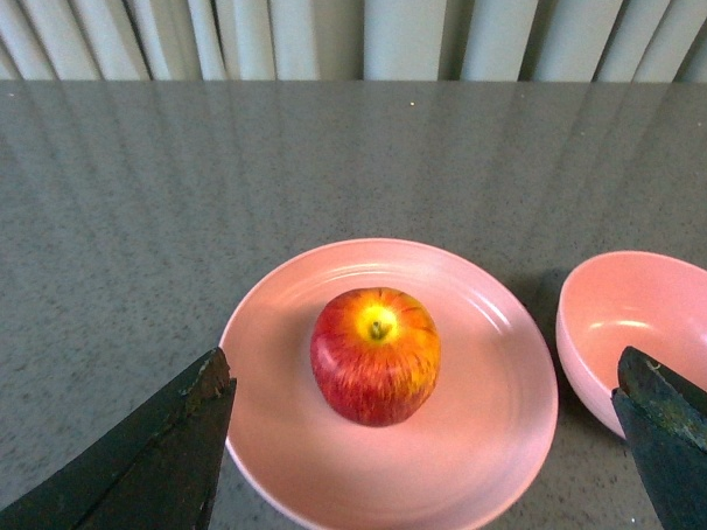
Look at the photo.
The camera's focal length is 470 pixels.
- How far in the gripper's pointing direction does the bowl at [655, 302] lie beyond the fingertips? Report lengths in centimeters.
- About 17.6cm, forward only.
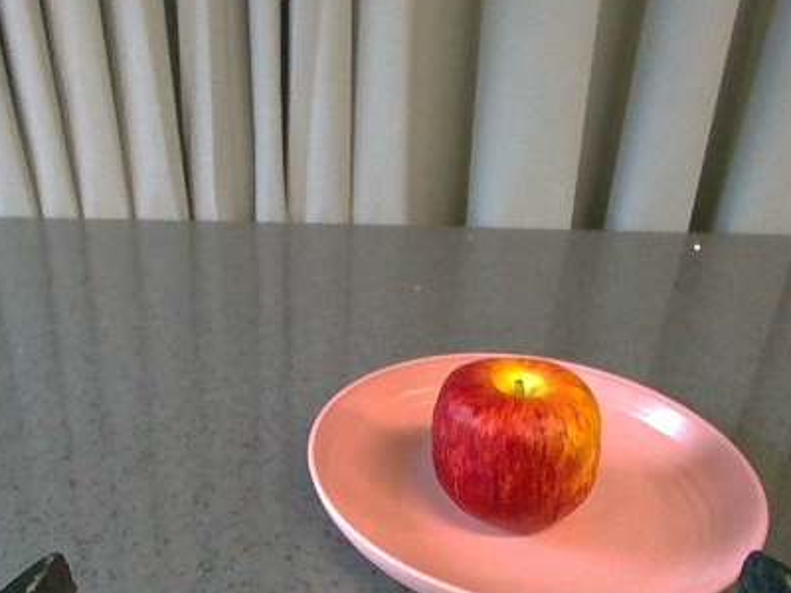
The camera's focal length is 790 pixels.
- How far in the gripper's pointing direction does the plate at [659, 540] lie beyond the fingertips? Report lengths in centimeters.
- About 18.2cm, forward only.
